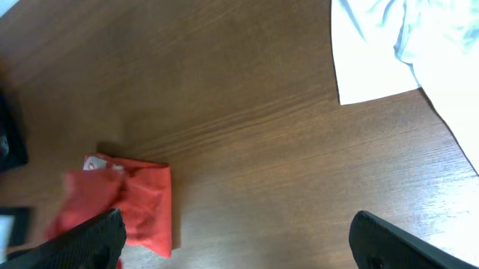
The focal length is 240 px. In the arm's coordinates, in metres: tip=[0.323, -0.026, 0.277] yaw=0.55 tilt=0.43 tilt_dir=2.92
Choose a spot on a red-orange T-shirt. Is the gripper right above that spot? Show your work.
Red-orange T-shirt: pixel (142, 202)
Spot straight below the gripper: (298, 133)
Gap right in the image ≈ -0.266 m
Gap up in the image ≈ -0.134 m
Image right, in the arm's axes = (cos(yaw), sin(yaw)) = (cos(0.55), sin(0.55)) = (0.853, 0.523)
Image up, in the arm's axes = (-sin(yaw), cos(yaw)) = (-0.523, 0.853)
Move = gap right · image right + gap up · image up = -0.266 · (0.853, 0.523) + (-0.134) · (-0.523, 0.853) = (-0.157, -0.253) m
New position = tip + move = (0.323, -0.026) + (-0.157, -0.253) = (0.166, -0.279) m
Distance to move = √((-0.157)² + (-0.253)²) = 0.298 m
Lined up (within 0.02 m)? 0.298 ≥ 0.02, so no
